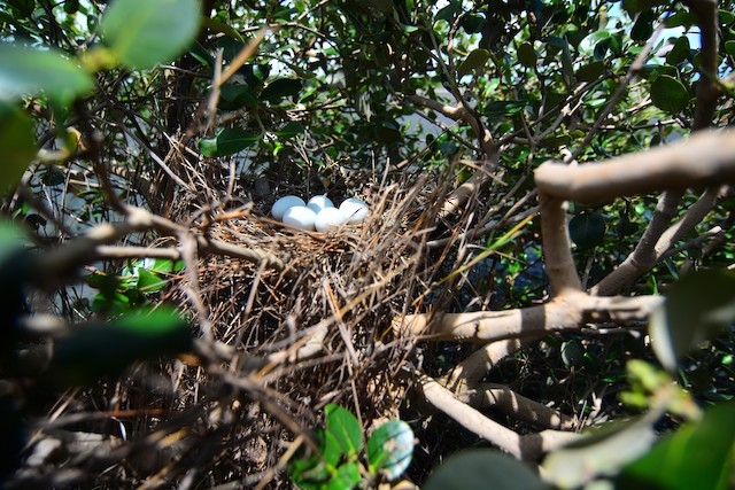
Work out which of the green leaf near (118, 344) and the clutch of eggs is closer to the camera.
green leaf
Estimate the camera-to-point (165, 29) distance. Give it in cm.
39.6
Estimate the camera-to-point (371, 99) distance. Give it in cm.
95.9
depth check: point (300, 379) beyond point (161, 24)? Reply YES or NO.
YES
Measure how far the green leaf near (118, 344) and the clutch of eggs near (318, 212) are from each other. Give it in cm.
45.6
